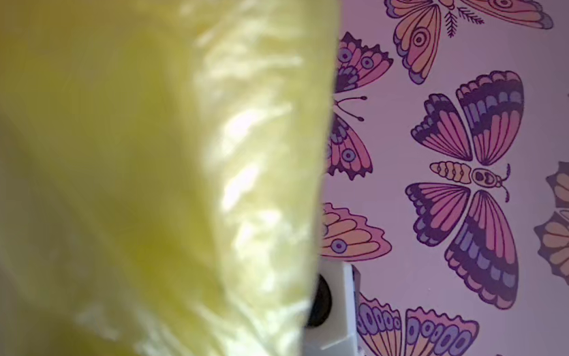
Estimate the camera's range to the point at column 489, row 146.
About 80.9 centimeters.
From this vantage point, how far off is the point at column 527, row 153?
About 80.8 centimeters.
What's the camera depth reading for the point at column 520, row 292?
About 77.7 centimeters.
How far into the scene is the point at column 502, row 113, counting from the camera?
About 81.7 centimeters.
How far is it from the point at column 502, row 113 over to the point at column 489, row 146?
About 5.3 centimeters.
